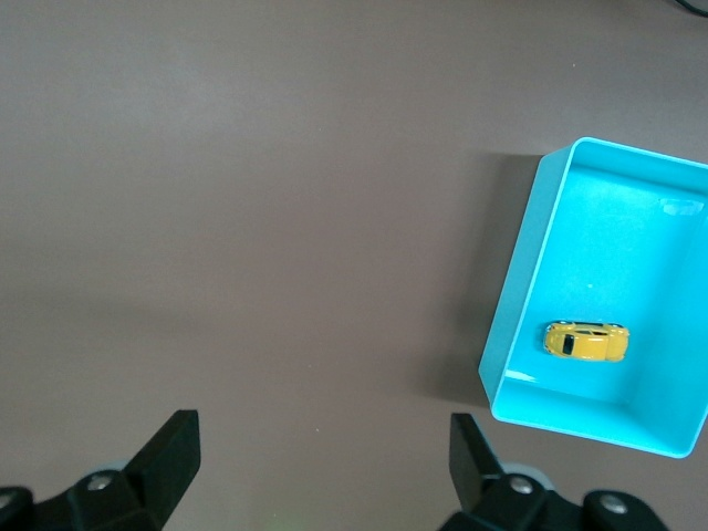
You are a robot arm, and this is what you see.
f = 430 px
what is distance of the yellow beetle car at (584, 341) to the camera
about 53.4 cm
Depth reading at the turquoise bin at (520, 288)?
about 47.4 cm
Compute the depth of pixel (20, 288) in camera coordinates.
about 57.0 cm
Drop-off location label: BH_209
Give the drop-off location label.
BH_209
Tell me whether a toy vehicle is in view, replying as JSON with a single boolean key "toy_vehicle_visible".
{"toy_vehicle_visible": true}
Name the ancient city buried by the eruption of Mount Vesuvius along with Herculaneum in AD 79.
Pompeii
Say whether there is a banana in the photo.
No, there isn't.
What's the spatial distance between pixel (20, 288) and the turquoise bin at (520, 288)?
about 64.1 cm
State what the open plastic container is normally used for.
Storing or holding items
